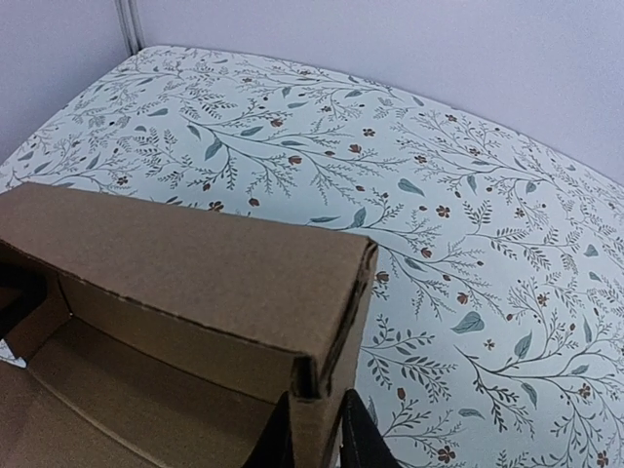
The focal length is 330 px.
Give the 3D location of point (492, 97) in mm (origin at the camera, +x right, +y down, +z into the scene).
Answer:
(274, -205, 429)

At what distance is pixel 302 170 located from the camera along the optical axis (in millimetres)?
358

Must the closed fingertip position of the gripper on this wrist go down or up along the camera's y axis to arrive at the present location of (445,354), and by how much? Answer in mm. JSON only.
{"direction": "down", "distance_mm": 48}

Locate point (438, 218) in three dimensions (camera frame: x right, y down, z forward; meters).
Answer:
(0.130, -0.014, 0.329)

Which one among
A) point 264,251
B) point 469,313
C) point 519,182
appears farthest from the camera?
point 519,182

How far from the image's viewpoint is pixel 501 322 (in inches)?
10.38

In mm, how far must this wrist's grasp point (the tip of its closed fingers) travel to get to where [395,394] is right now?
163

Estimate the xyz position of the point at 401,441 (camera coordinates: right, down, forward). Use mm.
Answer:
(65, 154, 206)

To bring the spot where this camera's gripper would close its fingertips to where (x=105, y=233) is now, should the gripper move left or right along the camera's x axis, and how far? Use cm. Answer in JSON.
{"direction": "left", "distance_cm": 5.9}

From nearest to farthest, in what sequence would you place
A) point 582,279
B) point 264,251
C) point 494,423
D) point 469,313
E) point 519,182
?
point 264,251 < point 494,423 < point 469,313 < point 582,279 < point 519,182

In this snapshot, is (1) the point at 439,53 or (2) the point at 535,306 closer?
(2) the point at 535,306

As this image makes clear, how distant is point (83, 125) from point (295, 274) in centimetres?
50.8

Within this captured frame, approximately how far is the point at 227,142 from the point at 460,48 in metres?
0.351

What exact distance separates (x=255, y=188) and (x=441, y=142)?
0.811 feet

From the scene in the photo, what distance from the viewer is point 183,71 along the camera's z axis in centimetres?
48.9

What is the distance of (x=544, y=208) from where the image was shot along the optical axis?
35.2cm

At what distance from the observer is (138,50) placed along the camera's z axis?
0.581 m

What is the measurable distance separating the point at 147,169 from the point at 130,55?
0.443 m

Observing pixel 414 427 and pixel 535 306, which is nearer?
pixel 414 427

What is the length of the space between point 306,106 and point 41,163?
390 mm

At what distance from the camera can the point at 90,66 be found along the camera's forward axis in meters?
0.497

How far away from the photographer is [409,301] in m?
0.274

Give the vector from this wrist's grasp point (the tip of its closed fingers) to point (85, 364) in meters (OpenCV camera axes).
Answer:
(-0.125, 0.019, 0.048)

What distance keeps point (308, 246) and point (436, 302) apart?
0.231 m

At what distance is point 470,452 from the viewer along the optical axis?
19.8 cm

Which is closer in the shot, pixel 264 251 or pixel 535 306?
pixel 264 251

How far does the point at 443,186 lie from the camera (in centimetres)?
35.7
